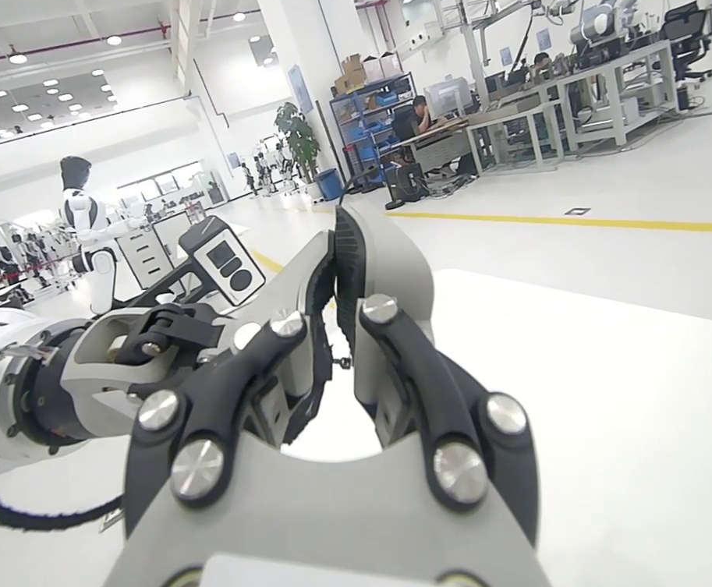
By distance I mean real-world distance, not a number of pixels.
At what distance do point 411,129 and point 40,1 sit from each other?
6.046m

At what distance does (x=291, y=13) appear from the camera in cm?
375.9

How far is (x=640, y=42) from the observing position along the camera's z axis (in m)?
3.261

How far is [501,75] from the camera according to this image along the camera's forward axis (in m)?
3.845

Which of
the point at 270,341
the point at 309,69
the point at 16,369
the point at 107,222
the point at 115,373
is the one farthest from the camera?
the point at 309,69

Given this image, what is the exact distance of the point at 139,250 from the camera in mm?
3050

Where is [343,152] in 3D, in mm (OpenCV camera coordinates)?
(-188, -2097, 4823)

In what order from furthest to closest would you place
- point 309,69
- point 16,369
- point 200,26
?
point 200,26 → point 309,69 → point 16,369

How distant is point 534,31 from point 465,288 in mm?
5101

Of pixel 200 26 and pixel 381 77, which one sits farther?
pixel 200 26

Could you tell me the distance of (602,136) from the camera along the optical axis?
329.3 centimetres

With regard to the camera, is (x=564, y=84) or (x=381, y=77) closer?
(x=564, y=84)

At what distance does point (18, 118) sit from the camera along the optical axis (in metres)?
5.565

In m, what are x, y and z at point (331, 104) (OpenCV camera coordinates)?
(-0.349, -2.649, 4.428)

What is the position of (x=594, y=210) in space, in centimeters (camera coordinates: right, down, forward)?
(162.0, -58.6, 240.4)

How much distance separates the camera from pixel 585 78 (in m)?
3.303

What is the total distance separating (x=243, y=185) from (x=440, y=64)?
4.271 meters

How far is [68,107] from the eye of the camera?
5794 mm

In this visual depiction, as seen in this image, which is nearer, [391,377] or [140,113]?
[391,377]

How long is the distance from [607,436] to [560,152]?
4.014 meters

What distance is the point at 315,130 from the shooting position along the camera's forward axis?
16.161ft

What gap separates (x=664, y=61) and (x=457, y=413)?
17.096 ft

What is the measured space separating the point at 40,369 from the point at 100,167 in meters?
8.060
